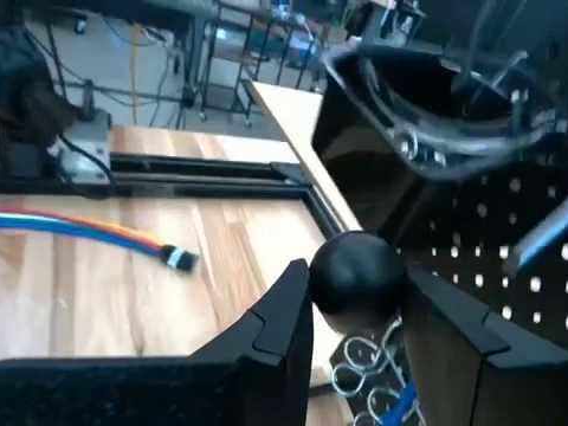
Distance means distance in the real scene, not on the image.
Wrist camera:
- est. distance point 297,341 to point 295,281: 0.9 inches
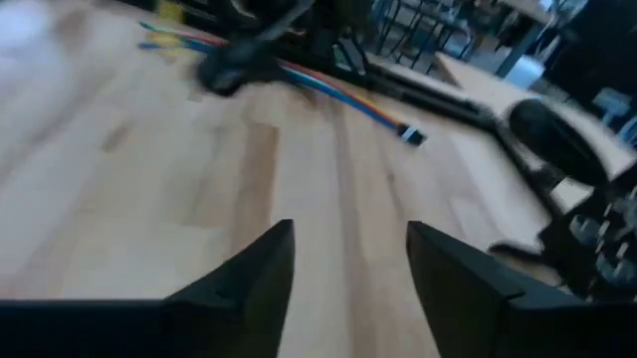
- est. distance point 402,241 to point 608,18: 178.3 inches
